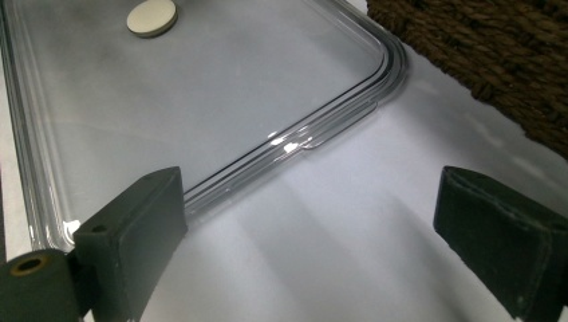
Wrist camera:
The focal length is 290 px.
The spot at (118,57) appears at a camera distance of 0.19 m.
In camera coordinates, the spot at (215,248) has a depth of 0.12 m.
Between the spot at (397,277) and the spot at (231,34), the one closer to the camera is the spot at (397,277).
The distance between the lens and the spot at (359,197) is 0.12 m.
The distance between the lens and the spot at (236,303) is 0.11 m.
